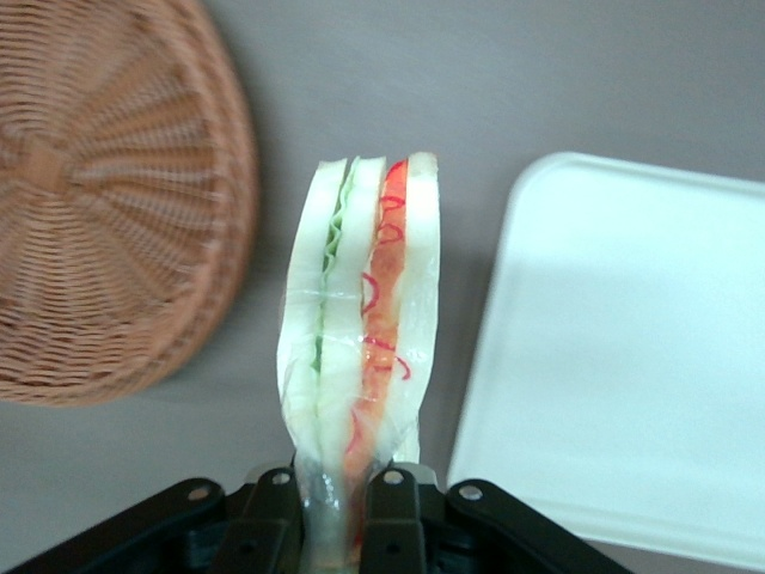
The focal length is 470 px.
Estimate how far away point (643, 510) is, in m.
0.344
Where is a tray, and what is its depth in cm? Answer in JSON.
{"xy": [622, 360], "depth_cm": 31.5}
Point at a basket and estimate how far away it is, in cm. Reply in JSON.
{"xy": [102, 203], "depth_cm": 29.6}
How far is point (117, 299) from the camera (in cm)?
31.3
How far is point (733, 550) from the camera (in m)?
0.347
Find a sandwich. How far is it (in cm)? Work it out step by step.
Position in the image: (361, 324)
Opposite edges: (278, 353), (430, 370)
Span in the image = √((430 - 278)² + (370 - 353)²) = 153 px
Actual span ≈ 4.4 cm
Depth = focal length × actual span / span in the image = 470 × 4.4 / 153 = 13.5 cm
